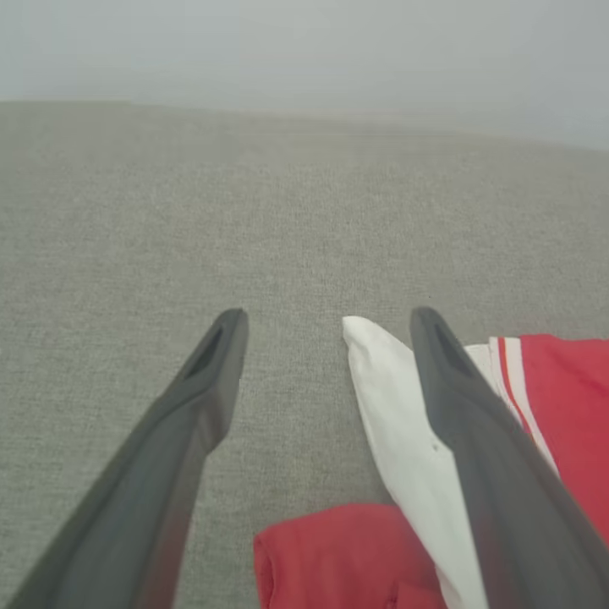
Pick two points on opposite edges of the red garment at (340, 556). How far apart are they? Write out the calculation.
Real span ≈ 7.3 cm
Opposite edges: (255, 556), (428, 556)
Span in pixels = 428 − 255 = 173 px
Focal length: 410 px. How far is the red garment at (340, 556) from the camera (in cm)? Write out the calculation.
Distance from the camera = focal length × real span ÷ span in pixels = 410 × 7.3 ÷ 173 = 17.3 cm
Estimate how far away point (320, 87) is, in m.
0.497
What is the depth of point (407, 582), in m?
0.167
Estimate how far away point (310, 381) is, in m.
0.221
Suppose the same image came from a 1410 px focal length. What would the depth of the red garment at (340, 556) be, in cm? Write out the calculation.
Distance from the camera = focal length × real span ÷ span in pixels = 1410 × 7.3 ÷ 173 = 59.5 cm
